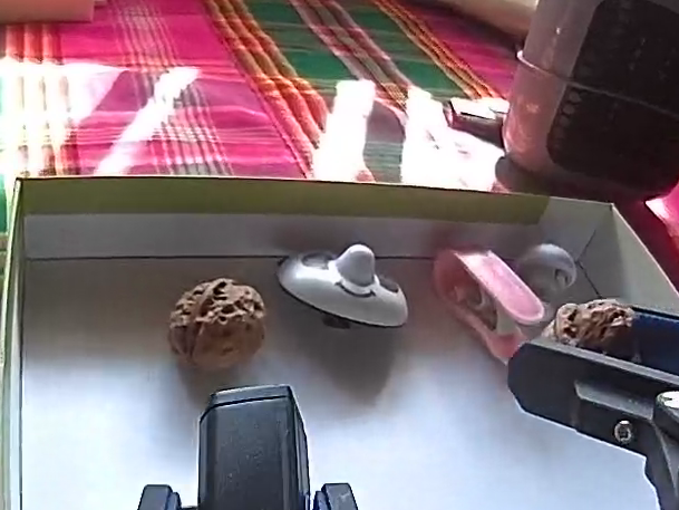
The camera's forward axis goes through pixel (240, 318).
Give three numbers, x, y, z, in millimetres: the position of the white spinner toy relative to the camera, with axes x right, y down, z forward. (31, -13, 214)
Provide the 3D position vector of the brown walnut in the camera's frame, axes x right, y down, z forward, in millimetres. (-7, -2, 195)
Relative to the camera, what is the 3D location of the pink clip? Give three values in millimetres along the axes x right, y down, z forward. (83, -14, 227)
